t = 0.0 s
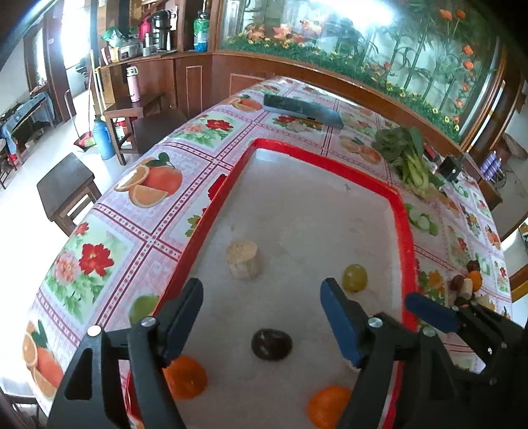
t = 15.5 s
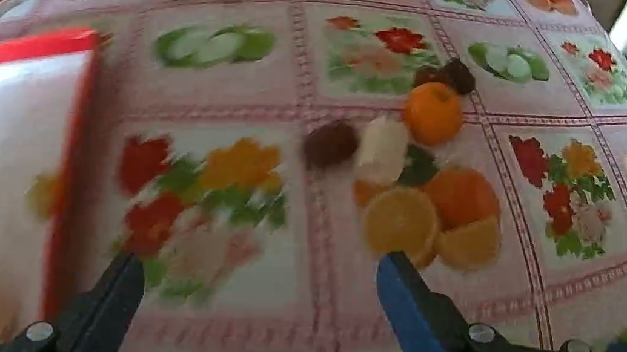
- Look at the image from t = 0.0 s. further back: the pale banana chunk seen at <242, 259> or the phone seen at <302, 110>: phone
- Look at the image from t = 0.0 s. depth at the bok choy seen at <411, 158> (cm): 27
